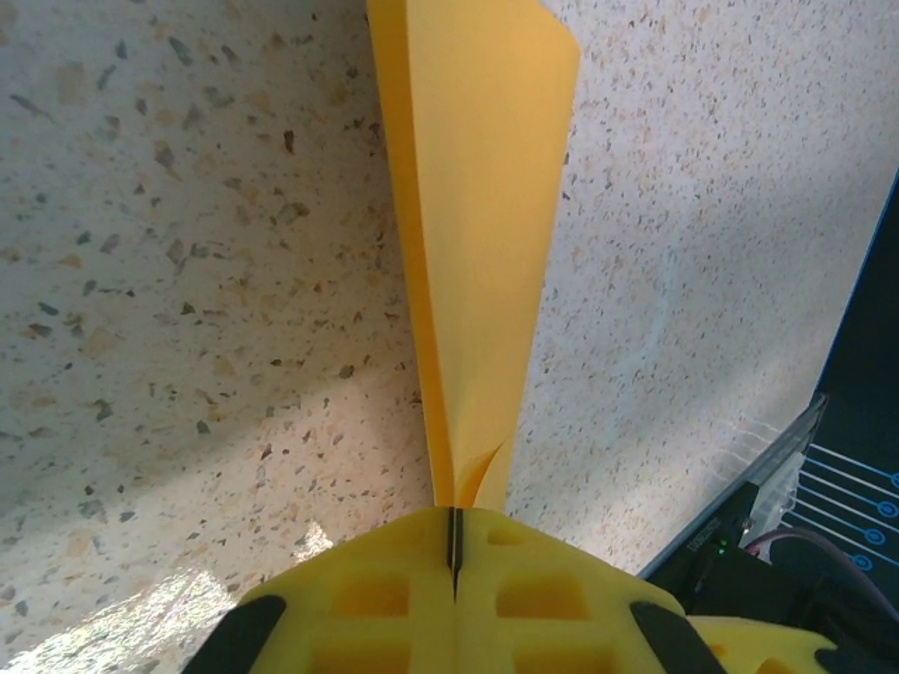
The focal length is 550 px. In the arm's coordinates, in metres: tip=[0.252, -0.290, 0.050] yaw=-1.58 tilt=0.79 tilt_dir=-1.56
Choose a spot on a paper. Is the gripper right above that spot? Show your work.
Paper: at (475, 73)
Spot straight below the gripper: (324, 434)
Offset right in the picture ≈ 0.038 m
Offset up in the picture ≈ 0.071 m
Picture right, in the arm's axes = (cos(yaw), sin(yaw)) = (cos(-1.58), sin(-1.58)) = (-0.009, -1.000)
Picture up, in the arm's axes = (-sin(yaw), cos(yaw)) = (1.000, -0.009)
Move = offset right × picture right + offset up × picture up = 0.038 × (-0.009, -1.000) + 0.071 × (1.000, -0.009) = (0.071, -0.039) m
Target = tip + move = (0.252, -0.290) + (0.071, -0.039) = (0.323, -0.329) m
Length of the move = √(0.071² + (-0.039)²) = 0.081 m
Lined up (within 0.02 m)? 0.081 ≥ 0.02, so no
